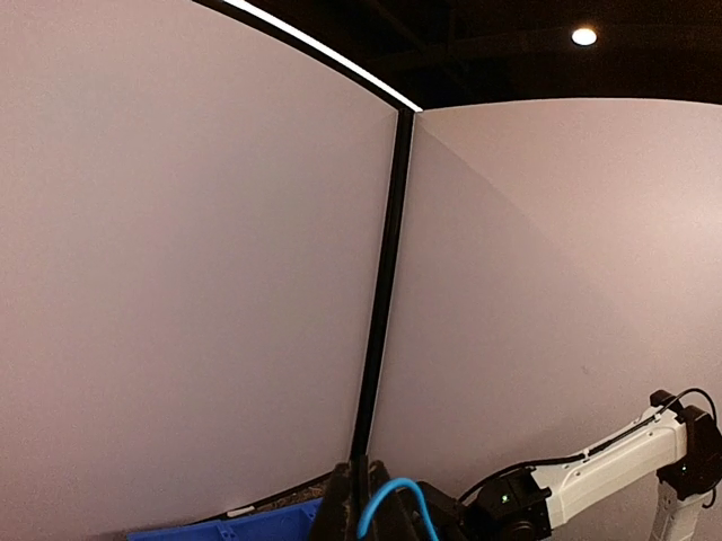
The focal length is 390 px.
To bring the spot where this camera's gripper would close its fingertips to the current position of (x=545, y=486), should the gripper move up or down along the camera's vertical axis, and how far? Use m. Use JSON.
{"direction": "down", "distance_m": 0.156}

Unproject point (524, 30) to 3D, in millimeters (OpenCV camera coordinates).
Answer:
(1184, -1658, 2123)

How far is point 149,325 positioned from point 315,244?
0.368m

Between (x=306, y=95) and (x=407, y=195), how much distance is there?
365 millimetres

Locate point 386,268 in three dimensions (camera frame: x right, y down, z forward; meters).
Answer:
(0.085, -0.008, 0.949)

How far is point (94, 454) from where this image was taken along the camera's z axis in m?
0.473

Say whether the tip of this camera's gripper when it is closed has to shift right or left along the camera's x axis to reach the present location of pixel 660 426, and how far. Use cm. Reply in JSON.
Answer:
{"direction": "right", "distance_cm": 32.1}

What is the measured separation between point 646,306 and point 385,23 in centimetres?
285.3

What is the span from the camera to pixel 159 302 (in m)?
0.550

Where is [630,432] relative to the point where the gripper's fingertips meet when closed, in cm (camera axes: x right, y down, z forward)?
(29.9, 11.9, 22.7)

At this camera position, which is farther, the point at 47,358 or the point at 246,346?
the point at 246,346

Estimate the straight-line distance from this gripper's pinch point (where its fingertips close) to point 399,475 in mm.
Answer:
945

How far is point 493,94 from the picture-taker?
3.113m

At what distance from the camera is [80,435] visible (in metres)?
0.456

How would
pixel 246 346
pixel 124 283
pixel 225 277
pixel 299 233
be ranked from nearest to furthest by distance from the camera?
pixel 124 283
pixel 225 277
pixel 246 346
pixel 299 233

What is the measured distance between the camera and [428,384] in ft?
2.866

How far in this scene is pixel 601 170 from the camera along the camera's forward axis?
0.632m

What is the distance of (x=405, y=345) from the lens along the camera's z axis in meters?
0.923

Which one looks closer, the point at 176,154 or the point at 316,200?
the point at 176,154

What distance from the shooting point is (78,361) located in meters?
0.455

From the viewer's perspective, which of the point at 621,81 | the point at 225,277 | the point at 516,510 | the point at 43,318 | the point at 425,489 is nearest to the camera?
the point at 516,510

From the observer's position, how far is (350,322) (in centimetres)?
90.2

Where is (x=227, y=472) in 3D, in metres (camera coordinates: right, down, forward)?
(-0.248, 0.400, 0.675)

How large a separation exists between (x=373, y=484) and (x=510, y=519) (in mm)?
320

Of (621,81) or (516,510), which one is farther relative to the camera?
(621,81)

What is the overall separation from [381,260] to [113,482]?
2.494 ft

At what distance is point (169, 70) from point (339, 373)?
0.724 meters
